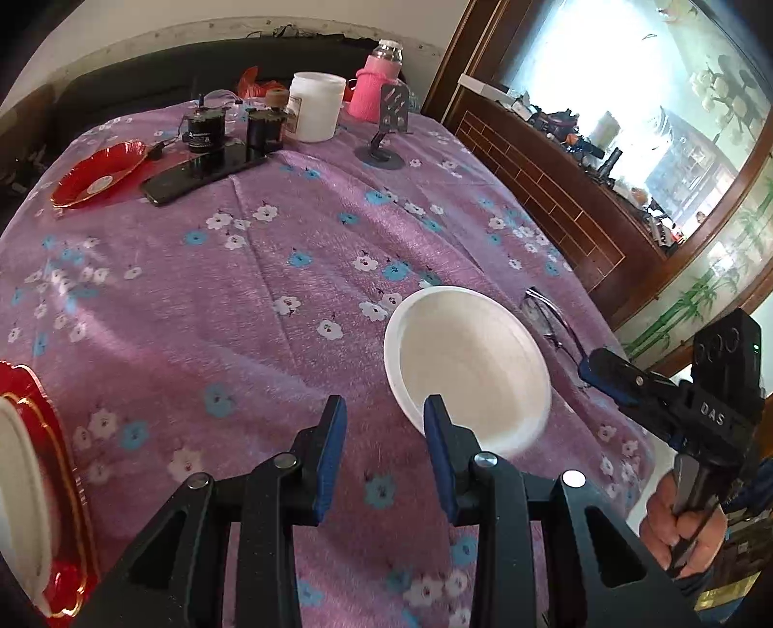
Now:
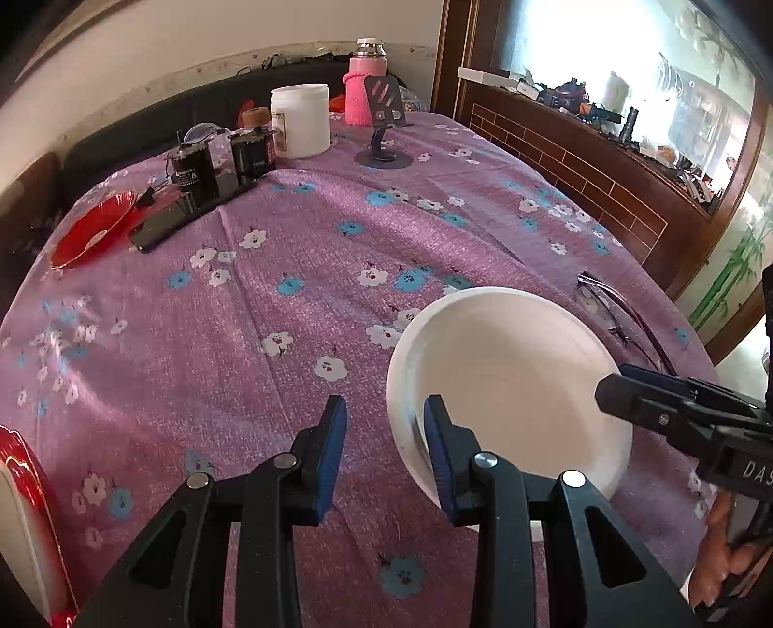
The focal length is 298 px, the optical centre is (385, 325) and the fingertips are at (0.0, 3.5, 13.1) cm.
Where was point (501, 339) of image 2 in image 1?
[462, 331]
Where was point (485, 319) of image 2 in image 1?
[452, 313]
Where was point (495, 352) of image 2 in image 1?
[458, 340]
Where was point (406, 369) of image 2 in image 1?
[394, 344]
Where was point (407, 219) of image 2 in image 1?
[397, 220]
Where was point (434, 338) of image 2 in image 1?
[412, 321]
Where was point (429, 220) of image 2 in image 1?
[414, 224]
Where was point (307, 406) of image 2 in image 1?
[311, 357]
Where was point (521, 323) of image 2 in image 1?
[480, 320]
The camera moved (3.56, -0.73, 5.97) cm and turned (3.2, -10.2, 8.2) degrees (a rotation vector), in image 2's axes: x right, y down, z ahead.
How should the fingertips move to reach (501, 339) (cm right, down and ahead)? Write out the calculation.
Match in image 1: (462, 331)
Lens distortion: too large to triangulate
Depth ≈ 14.5 cm
Right of the camera ≈ 5.9 cm
Down from the camera ≈ 0.7 cm
Offset = (right, down, depth) - fingertips = (5.9, 0.7, 14.5) - (0.0, 3.5, 13.1) = (5.9, -2.8, 1.4) cm
Is that point where the fingertips would close? no
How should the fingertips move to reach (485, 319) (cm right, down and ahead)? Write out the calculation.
Match in image 1: (452, 313)
Lens distortion: small
With the camera's turn undone = (452, 313) rotated by (-3.2, 10.2, -8.2) degrees = (509, 316)
Disparity in x = 509 - 485 = 24 px
Pixels from centre = 509 - 385 = 124 px
Depth = (focal length * move right - pixels from centre * move ahead) / disparity = (298 * 3.56 - 124 * 5.97) / 24 = (1060.88 - 740.28) / 24 = 320.6 / 24 = 13.4 cm
Right of the camera = (x - centre x) * depth / focal length = (485 - 385) * 13.4 / 298 = 4.5 cm
Down from the camera = (y - centre y) * depth / focal length = (319 - 325) * 13.4 / 298 = -0.3 cm
Offset = (right, down, depth) - fingertips = (4.5, -0.3, 13.4) - (0.0, 3.5, 13.1) = (4.5, -3.8, 0.3) cm
Is that point where the fingertips would close? no
